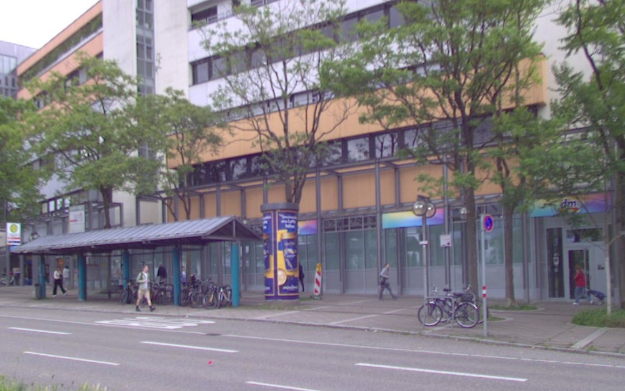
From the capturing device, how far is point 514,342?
47.2 ft

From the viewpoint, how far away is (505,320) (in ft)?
64.6

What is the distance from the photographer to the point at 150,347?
1366cm

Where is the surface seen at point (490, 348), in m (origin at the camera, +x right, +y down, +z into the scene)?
(4.00, 3.35, 13.94)

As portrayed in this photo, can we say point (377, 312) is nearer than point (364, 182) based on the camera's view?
Yes

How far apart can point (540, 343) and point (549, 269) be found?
14881 millimetres

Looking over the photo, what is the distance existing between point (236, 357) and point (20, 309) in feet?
67.1

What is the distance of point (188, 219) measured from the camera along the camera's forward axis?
32.8 m

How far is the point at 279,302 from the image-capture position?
81.0 feet

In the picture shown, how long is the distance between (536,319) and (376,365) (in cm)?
1081

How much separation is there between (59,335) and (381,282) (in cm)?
1555

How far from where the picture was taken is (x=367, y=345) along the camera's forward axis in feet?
49.2

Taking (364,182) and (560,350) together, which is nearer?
(560,350)

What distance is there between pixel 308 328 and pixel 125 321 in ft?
24.5

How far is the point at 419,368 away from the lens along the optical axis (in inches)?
425

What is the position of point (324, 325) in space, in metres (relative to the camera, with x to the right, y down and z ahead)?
(0.35, 3.88, 18.89)

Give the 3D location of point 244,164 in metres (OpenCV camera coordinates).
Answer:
(-4.68, -2.04, 42.52)

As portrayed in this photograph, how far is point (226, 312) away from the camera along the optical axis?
24114 millimetres

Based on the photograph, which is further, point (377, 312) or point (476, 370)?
point (377, 312)

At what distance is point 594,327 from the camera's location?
1736 centimetres

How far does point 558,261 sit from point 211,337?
17709mm

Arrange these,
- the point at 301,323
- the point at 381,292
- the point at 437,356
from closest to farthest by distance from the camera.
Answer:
the point at 437,356 → the point at 301,323 → the point at 381,292

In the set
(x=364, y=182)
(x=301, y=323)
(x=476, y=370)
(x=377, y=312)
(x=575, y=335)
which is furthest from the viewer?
(x=364, y=182)
